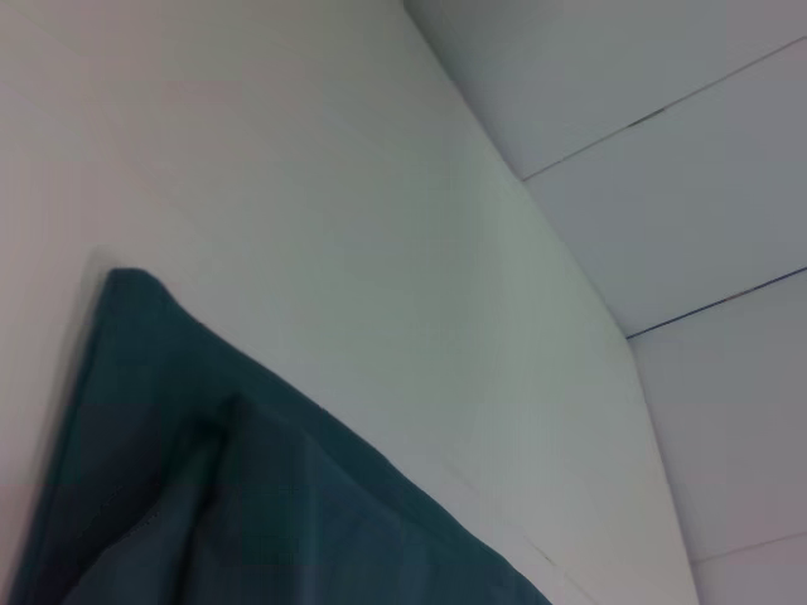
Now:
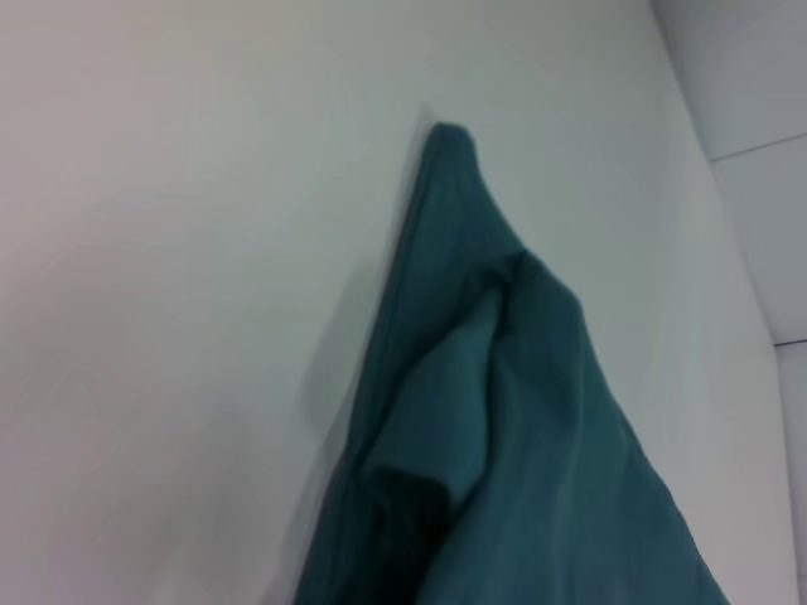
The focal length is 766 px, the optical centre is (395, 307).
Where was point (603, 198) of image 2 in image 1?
[383, 267]
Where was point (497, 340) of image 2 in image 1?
[203, 513]
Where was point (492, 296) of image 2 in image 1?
[202, 454]
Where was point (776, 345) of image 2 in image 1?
[628, 338]
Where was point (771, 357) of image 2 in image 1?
[624, 350]
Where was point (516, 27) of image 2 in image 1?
[235, 121]
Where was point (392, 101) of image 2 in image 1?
[37, 266]
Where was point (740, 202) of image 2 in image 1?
[561, 212]
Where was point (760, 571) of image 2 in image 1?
[641, 582]
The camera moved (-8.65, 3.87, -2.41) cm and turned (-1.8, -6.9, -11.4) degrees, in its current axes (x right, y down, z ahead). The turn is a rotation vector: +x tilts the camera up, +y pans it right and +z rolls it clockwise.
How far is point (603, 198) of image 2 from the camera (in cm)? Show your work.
Match in image 1: (383, 267)
Lens distortion: small
Corrected for the turn = (383, 267) rotated by (1.8, 6.9, 11.4) degrees = (486, 250)
Parallax in x = 486 - 603 = -117 px
Pixels from centre = 486 - 395 = 91 px
Depth = (focal length * move right - pixels from centre * move ahead) / parallax = (766 * (-8.65) - 91 * (-2.41)) / (-117) = (-6625.9 - (-219.31)) / (-117) = -6406.59 / (-117) = 54.8 cm
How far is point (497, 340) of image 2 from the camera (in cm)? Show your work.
Match in image 1: (203, 513)
Lens distortion: small
Corrected for the turn = (203, 513) rotated by (1.8, 6.9, 11.4) degrees = (266, 451)
Parallax in x = 266 - 497 = -231 px
Pixels from centre = 266 - 395 = -129 px
Depth = (focal length * move right - pixels from centre * move ahead) / parallax = (766 * (-8.65) - (-129) * (-2.41)) / (-231) = (-6625.9 - 310.89) / (-231) = -6936.79 / (-231) = 30.0 cm
